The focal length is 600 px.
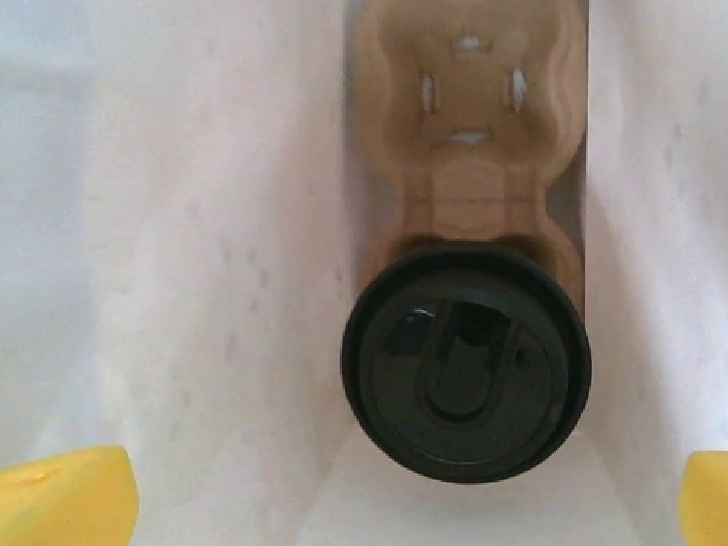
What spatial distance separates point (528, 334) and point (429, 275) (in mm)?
39

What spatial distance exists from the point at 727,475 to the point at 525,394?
0.121m

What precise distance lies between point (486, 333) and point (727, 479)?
0.120m

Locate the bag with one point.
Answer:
(193,182)

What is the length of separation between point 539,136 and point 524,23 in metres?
0.049

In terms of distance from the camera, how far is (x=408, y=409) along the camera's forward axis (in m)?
0.210

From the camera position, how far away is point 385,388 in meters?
0.210

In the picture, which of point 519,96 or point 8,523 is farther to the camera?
point 519,96

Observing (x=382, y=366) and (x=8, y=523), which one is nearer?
(x=8, y=523)

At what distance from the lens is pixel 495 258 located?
20.4 centimetres

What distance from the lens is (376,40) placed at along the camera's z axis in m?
0.263

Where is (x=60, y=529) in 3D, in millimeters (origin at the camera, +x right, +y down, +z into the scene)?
(-38, 33, 80)

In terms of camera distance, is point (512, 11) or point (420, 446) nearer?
point (420, 446)

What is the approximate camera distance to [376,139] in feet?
0.899

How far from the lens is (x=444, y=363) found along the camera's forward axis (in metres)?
0.203

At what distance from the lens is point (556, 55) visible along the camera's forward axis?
24.7 centimetres

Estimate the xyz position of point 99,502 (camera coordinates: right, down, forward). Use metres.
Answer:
(-0.037, 0.032, 0.089)

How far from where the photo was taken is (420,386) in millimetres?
207
